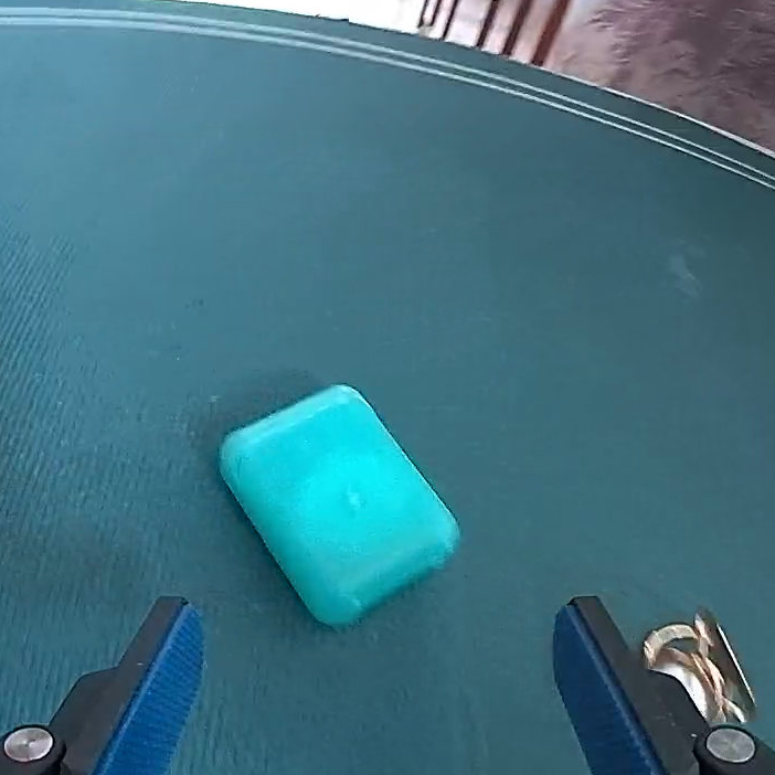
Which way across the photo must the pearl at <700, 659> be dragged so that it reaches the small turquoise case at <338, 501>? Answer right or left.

left

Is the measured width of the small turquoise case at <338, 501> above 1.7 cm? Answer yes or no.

yes

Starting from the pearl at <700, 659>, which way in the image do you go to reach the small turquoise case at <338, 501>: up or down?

up

